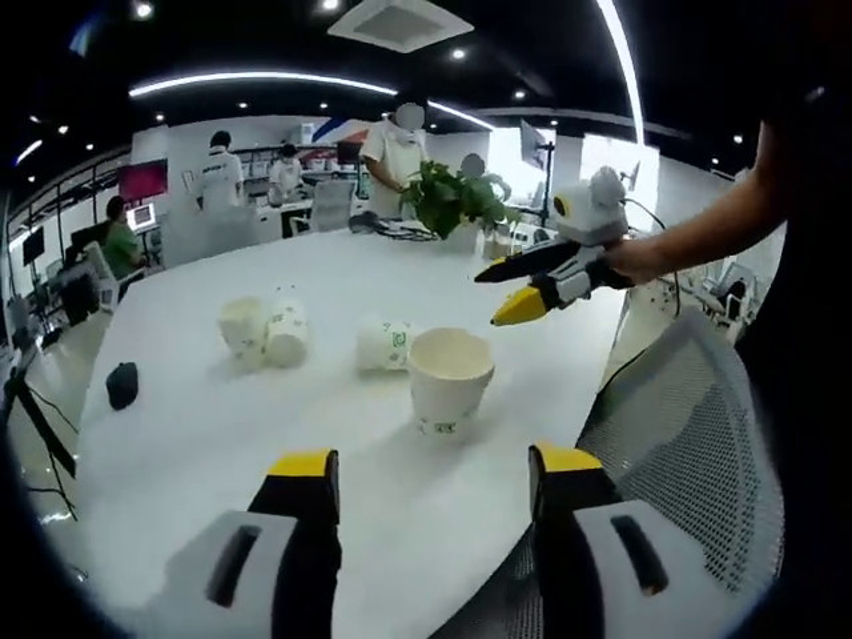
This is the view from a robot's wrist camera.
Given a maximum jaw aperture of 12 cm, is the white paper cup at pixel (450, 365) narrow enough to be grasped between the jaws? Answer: yes
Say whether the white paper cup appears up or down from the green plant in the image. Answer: down
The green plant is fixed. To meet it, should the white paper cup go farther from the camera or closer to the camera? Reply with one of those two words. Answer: farther
